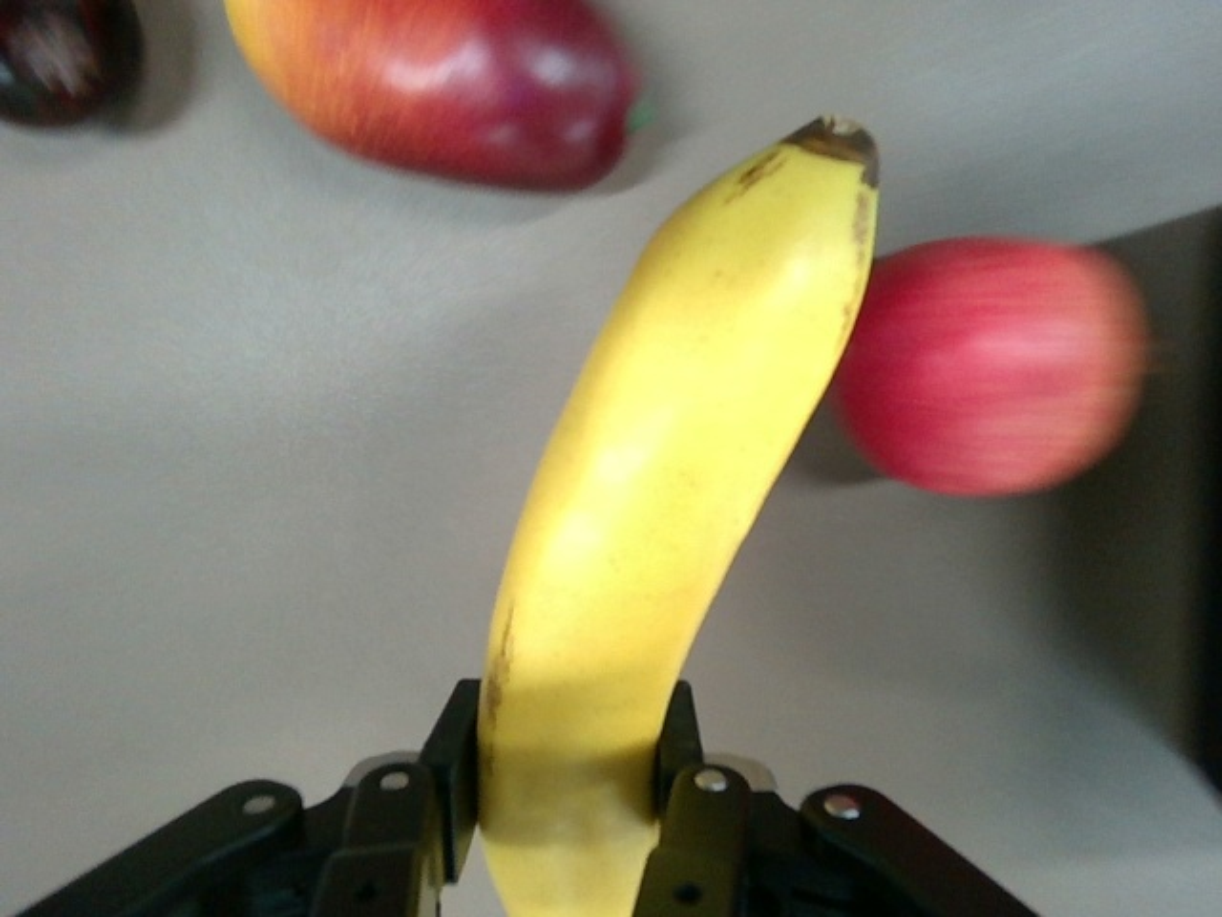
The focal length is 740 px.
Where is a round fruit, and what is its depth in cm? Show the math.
Position in the image: (984, 365)
Opposite edges: (990, 239), (990, 495)
Size in pixels = 495 - 239 = 256 px
Real size ≈ 7.0 cm
Depth = focal length · real size / size in pixels = 740 · 7.0 / 256 = 20.2 cm
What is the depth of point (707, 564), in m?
0.116
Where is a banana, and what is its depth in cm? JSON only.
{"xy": [669, 461], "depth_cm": 10.8}
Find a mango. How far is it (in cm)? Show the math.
Position in the image: (449, 79)
Opposite edges: (275, 95), (634, 95)
Size in pixels = 634 - 275 = 359 px
Real size ≈ 10.2 cm
Depth = focal length · real size / size in pixels = 740 · 10.2 / 359 = 21.0 cm
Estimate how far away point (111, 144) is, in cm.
25.4
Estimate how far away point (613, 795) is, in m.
0.125
